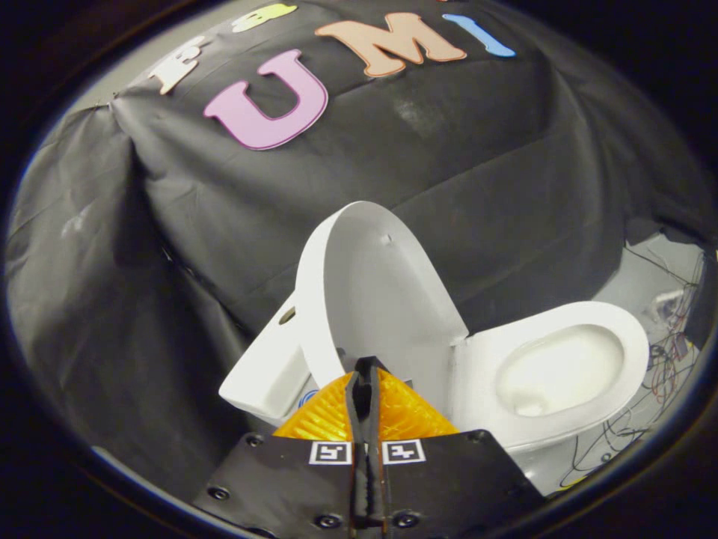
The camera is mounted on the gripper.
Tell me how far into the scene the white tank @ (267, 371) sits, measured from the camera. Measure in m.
approximately 0.220 metres
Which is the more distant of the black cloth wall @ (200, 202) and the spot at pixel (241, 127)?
the black cloth wall @ (200, 202)
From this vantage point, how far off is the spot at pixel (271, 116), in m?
approximately 0.465 metres
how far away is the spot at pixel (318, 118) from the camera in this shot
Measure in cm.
approximately 47.5 centimetres
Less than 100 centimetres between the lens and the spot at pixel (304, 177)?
yes
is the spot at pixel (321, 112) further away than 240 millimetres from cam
yes
